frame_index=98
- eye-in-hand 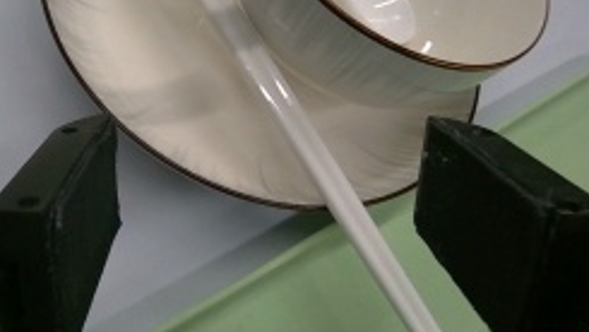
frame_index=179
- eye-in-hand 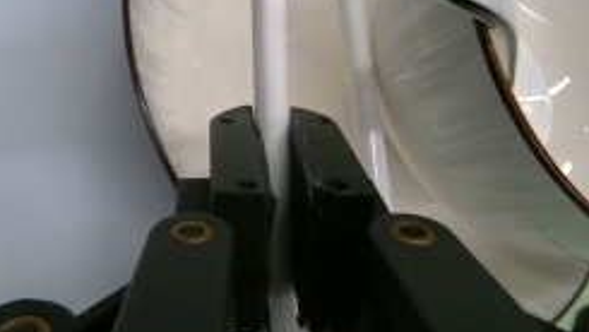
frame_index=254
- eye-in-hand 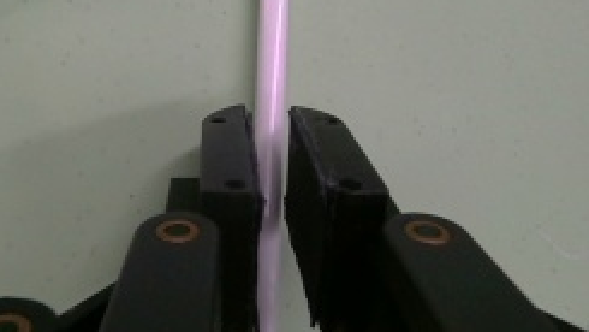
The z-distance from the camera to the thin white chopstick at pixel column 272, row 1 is 4.7 inches.
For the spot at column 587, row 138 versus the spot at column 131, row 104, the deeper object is the spot at column 587, row 138.
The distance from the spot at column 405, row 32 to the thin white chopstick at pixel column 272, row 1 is 1.6 inches.
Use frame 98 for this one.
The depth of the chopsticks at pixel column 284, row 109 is 6.9 inches.
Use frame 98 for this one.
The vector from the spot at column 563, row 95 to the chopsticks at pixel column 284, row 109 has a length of 7.0 inches.
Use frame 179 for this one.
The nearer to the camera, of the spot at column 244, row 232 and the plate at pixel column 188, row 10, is the spot at column 244, row 232.
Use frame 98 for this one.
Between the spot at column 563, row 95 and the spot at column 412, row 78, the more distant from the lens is the spot at column 563, row 95.
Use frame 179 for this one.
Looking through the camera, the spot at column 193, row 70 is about 6.0 inches away.
